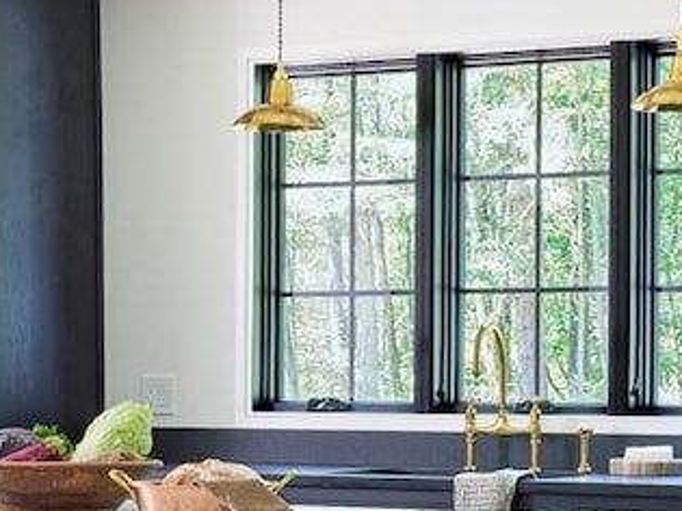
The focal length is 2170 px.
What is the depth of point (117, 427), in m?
4.109
